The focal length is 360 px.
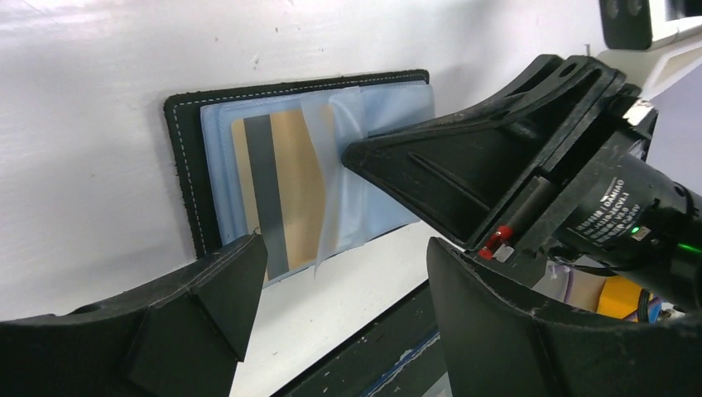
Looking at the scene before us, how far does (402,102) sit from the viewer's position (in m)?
0.212

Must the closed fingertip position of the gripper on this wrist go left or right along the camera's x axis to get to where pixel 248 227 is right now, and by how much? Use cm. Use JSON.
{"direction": "left", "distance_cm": 4.6}

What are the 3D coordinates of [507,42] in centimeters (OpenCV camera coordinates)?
(11.6, -12.3, 27.3)

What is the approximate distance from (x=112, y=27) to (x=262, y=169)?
0.075m

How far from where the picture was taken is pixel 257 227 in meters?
0.174

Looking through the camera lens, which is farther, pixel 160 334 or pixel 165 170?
pixel 165 170

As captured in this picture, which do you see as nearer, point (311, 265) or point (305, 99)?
point (305, 99)

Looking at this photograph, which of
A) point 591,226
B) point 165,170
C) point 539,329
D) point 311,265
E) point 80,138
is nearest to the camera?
point 539,329

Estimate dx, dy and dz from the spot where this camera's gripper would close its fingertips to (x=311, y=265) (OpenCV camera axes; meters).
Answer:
(-0.021, 0.019, 0.056)

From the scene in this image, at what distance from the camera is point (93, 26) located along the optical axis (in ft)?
0.389

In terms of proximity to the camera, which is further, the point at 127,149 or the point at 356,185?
the point at 356,185

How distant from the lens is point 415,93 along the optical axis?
216mm

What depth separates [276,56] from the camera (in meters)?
0.162

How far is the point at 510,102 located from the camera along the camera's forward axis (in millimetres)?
174

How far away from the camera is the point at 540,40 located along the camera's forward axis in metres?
0.305

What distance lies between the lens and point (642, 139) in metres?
0.146

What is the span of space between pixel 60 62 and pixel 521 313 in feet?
0.502

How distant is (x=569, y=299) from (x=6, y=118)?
69.1cm

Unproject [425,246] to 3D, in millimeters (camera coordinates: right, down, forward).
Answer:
(55, 35, 287)

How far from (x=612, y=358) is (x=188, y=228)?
0.158 metres

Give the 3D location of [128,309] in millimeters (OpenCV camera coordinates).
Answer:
(-45, 21, 70)

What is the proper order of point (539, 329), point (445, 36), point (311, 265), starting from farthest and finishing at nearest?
point (445, 36), point (311, 265), point (539, 329)

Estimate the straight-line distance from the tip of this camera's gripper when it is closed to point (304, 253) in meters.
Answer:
0.056

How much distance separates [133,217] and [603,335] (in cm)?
15.7

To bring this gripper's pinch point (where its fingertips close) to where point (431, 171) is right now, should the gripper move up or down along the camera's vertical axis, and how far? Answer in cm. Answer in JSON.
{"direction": "up", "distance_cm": 3.2}

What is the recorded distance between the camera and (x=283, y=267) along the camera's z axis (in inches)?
7.56
